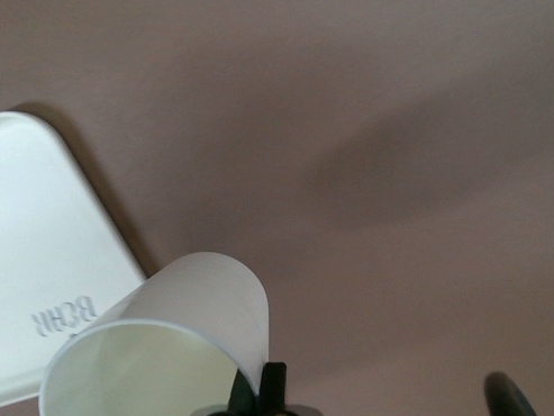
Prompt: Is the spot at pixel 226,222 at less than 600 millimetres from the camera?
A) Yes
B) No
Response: A) Yes

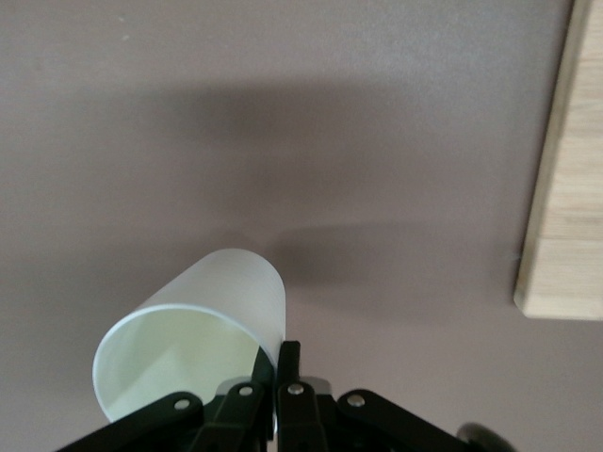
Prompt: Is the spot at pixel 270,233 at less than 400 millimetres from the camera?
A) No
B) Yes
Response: B) Yes

